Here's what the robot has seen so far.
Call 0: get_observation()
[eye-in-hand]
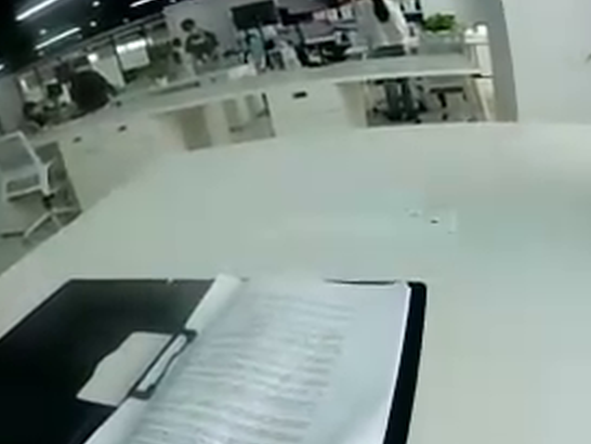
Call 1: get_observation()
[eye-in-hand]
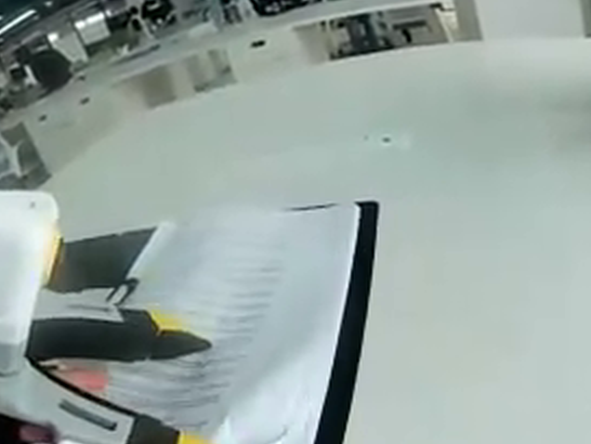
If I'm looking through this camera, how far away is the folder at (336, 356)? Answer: 275 millimetres
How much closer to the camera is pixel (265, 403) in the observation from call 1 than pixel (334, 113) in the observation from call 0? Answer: 2253 millimetres
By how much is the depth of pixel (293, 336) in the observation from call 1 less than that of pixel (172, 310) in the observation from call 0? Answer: 194 millimetres
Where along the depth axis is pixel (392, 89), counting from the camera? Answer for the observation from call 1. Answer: 750 millimetres
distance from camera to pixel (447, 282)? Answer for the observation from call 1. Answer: 314 millimetres
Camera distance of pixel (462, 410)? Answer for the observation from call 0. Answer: 297 millimetres
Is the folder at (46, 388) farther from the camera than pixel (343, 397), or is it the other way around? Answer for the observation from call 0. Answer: The folder at (46, 388)
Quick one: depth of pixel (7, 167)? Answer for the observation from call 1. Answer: 2815 millimetres
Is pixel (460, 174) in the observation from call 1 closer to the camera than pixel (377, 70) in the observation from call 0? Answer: Yes
